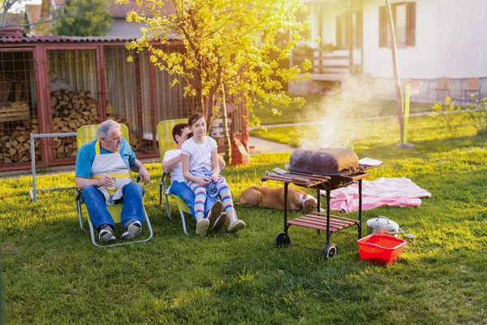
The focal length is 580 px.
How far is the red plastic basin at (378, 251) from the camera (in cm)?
460.5
